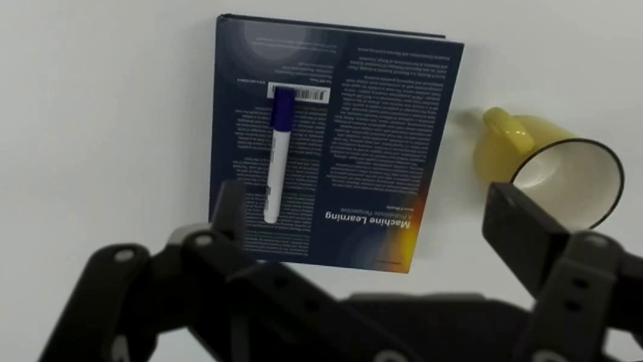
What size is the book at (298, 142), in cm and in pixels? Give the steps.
Physical size ≈ 21.0 cm
Opposite edges: (211, 134), (436, 156)
Size in the image = √((436 - 211)² + (156 - 134)²) = 226 px
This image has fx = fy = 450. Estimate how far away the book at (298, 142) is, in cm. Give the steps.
Distance = focal length · physical size / size in the image = 450 · 21.0 / 226 = 41.8 cm
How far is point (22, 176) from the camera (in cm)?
47.9
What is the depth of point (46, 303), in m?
0.54
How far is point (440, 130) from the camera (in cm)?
40.6
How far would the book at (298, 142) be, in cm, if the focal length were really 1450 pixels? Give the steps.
Distance = focal length · physical size / size in the image = 1450 · 21.0 / 226 = 134.7 cm
